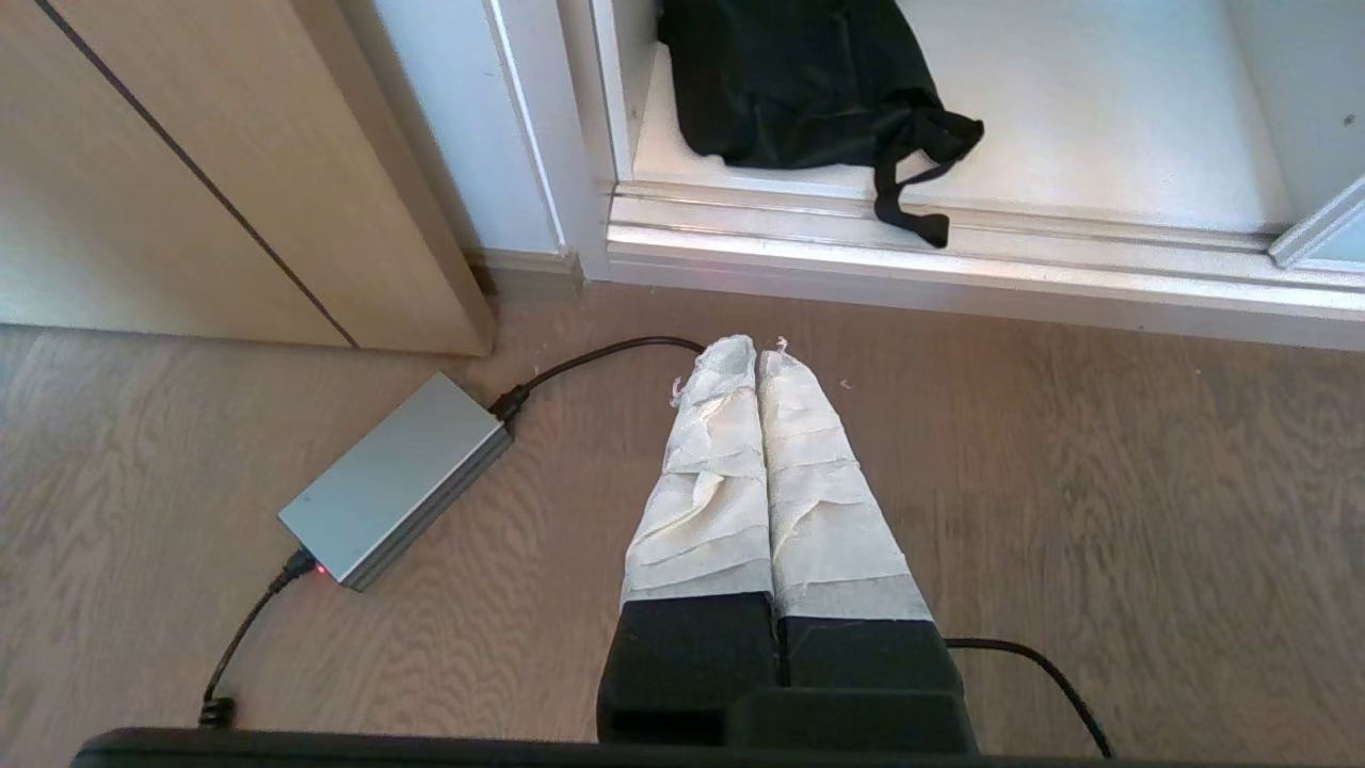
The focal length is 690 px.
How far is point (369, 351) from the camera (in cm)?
83.7
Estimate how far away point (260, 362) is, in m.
0.836
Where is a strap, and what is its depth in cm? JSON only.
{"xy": [941, 131], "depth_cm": 80.3}
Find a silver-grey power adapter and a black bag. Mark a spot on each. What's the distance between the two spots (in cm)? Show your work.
Silver-grey power adapter: pixel (357, 515), depth ≈ 69.0 cm
Black bag: pixel (803, 83), depth ≈ 81.3 cm
Offset across the image ≈ 67.9 cm
Depth offset = 81.3 - 69.0 = 12.3 cm
Total distance = √(offset across the image² + depth offset²) = √(67.9² + 12.3²) = 69.0 cm
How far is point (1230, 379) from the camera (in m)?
0.807
